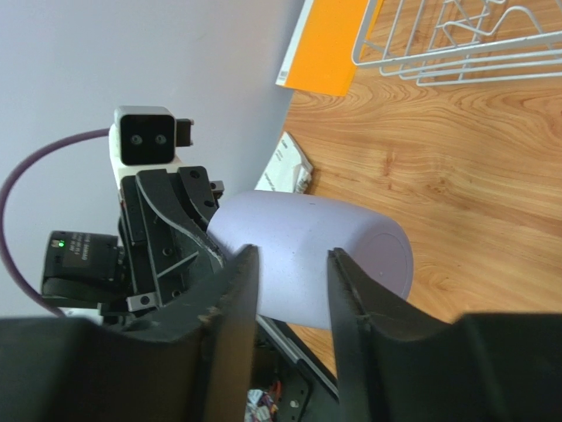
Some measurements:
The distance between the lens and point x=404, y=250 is 18.7 centimetres.
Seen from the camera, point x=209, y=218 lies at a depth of 25.2 centimetres.
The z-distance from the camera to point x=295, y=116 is 73.5 centimetres.
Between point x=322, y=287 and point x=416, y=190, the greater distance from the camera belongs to point x=416, y=190.
